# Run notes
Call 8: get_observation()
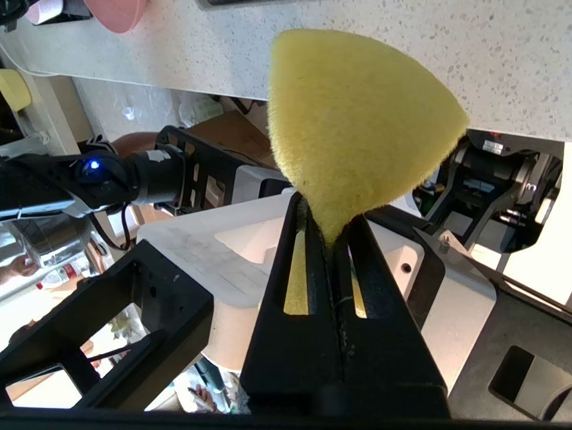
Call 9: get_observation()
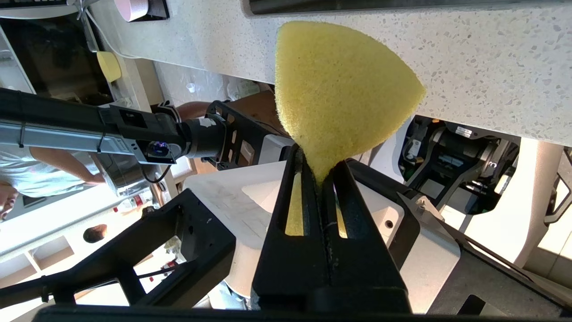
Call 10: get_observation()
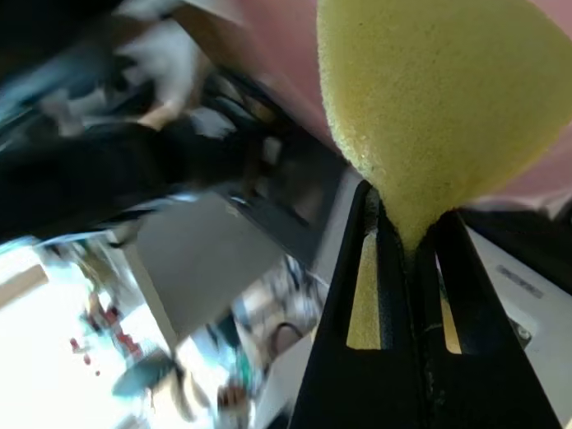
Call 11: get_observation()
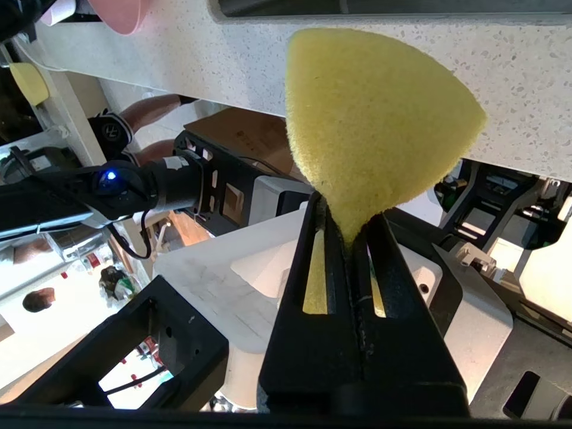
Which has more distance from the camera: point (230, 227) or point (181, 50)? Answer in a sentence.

Between point (230, 227) and point (181, 50), the one that lies farther from the camera is point (230, 227).

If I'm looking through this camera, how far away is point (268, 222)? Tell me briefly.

The image puts point (268, 222) at a depth of 16.3 in.

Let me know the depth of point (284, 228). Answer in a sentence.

The estimated depth of point (284, 228) from the camera is 16.1 in.

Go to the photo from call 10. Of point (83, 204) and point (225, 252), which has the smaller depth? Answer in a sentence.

Of point (225, 252) and point (83, 204), the one nearer the lens is point (83, 204).

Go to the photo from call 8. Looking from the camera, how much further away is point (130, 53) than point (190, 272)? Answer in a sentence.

The distance from the camera to point (130, 53) exceeds that to point (190, 272) by 12.7 in.

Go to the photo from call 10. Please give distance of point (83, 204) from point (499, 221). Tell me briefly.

distance from point (83, 204) to point (499, 221) is roughly 14.2 in

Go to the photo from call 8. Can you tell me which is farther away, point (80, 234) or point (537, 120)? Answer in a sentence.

Seen from the camera, of point (80, 234) and point (537, 120) the further one is point (80, 234).

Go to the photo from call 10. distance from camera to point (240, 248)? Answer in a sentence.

As far as I can tell, point (240, 248) is 68.2 in from the camera.

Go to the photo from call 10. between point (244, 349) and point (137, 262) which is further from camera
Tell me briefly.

For point (244, 349) versus point (137, 262), the deeper object is point (244, 349).

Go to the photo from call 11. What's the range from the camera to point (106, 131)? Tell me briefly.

The depth at point (106, 131) is 50.6 in.

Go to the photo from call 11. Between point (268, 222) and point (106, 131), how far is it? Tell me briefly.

Going straight from point (106, 131) to point (268, 222) covers 42.5 in.

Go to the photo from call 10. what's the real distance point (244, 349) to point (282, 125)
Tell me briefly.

Straight-line distance, point (244, 349) to point (282, 125): 62.2 in.

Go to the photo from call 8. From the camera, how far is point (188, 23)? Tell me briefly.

Point (188, 23) appears at a camera distance of 18.5 in.

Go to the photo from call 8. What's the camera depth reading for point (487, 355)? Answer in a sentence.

Seen from the camera, point (487, 355) lies at a depth of 14.7 in.

